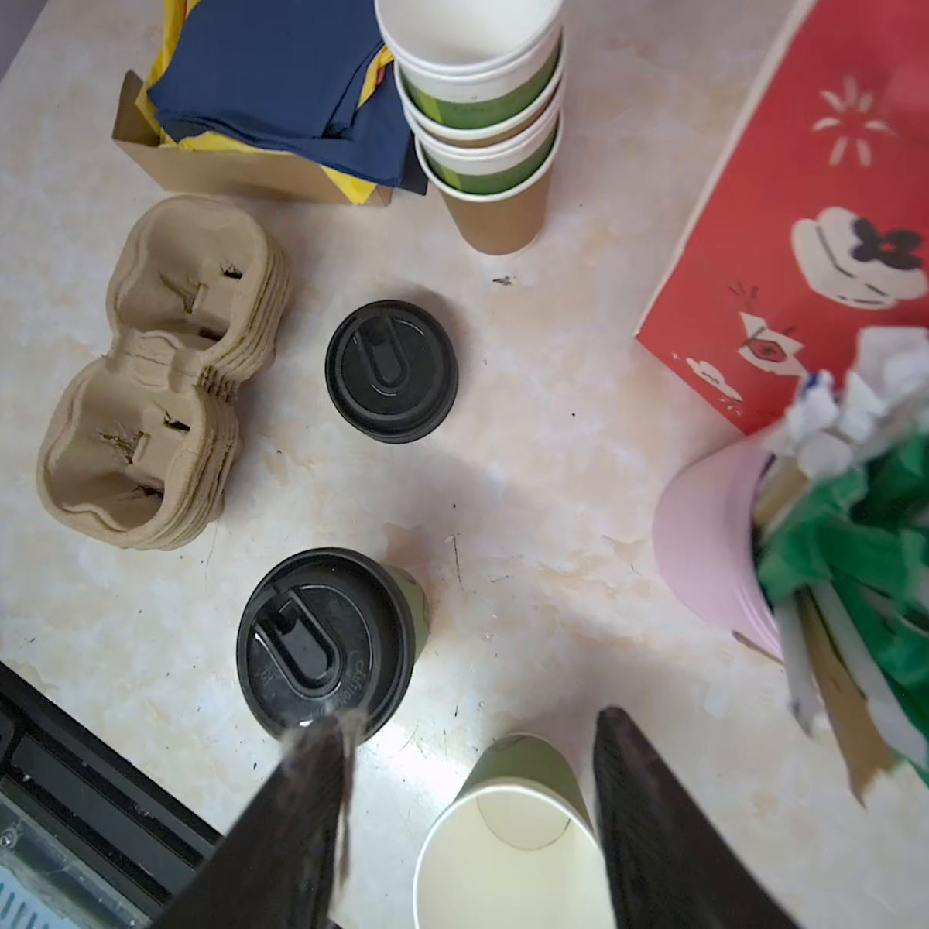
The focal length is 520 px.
Q1. Should the gripper translate right or left in the image frame to increase separation from the black lid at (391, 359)?
Options: left | right
A1. right

Q2. To get to the tan pulp cup carrier, must the black lid move right or left in the picture?
Options: right | left
A2. left

Q3. Is the gripper's fingertip position past the black lid after moving 0.2 m forward?
Options: No | Yes
A3. No

